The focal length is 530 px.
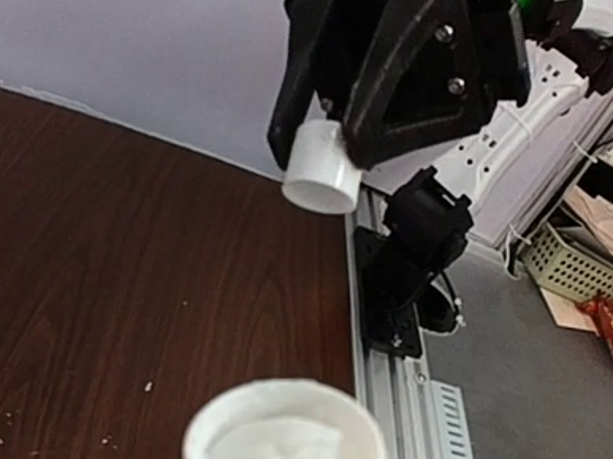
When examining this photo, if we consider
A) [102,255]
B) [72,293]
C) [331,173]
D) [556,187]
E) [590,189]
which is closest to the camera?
[331,173]

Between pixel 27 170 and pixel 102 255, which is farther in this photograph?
pixel 27 170

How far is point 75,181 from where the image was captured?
534 mm

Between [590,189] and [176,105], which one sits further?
[590,189]

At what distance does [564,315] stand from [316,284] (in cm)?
44.2

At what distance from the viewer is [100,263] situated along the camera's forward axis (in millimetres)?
462

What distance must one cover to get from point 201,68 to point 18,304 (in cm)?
40.7

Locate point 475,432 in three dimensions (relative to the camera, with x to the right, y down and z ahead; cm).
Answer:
(17.4, 20.2, 49.5)

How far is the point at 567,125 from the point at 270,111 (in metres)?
0.424

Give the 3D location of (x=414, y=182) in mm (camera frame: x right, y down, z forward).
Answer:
(108, -48, 531)

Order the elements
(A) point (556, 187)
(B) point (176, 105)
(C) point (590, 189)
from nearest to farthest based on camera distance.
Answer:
(B) point (176, 105)
(A) point (556, 187)
(C) point (590, 189)

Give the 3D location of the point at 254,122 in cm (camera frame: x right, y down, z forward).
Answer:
(-7.1, -14.7, 72.1)

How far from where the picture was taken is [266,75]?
26.88 inches

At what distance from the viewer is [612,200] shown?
126.2 centimetres

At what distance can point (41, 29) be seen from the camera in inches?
24.98

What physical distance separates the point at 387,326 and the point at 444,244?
10.8 cm

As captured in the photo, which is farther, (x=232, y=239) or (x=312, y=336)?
(x=232, y=239)

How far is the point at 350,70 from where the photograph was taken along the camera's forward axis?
20.6 centimetres

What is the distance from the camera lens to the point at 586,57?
1.563 feet

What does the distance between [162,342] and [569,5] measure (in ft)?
1.280

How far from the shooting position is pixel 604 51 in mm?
472

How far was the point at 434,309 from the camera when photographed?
620 mm

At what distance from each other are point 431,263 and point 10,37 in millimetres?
627
